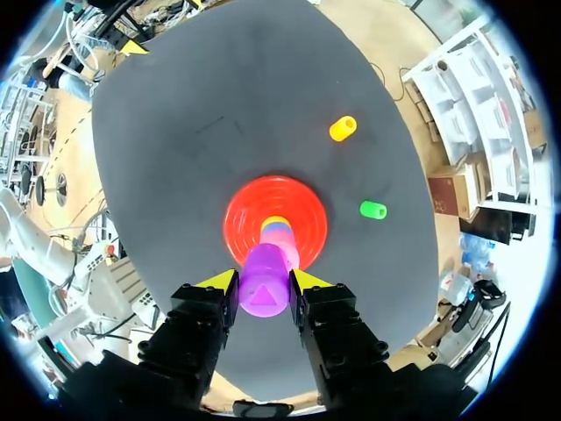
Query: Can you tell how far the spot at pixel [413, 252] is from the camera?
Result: The camera is 12.3 inches from the spot at pixel [413, 252].
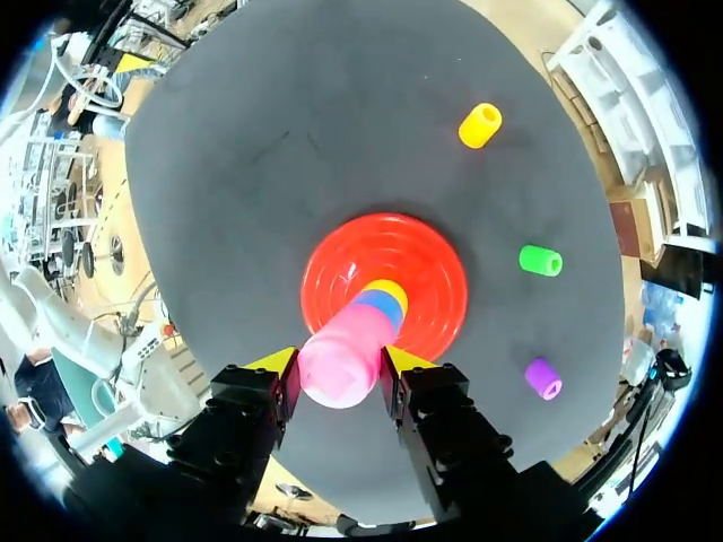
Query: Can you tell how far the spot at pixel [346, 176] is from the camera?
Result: The camera is 9.1 inches from the spot at pixel [346, 176].
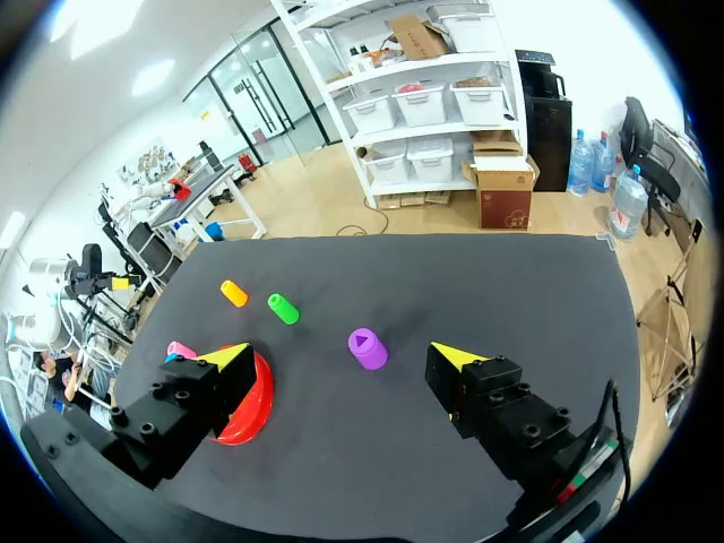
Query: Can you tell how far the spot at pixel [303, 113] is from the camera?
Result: The camera is 141.7 inches from the spot at pixel [303, 113].
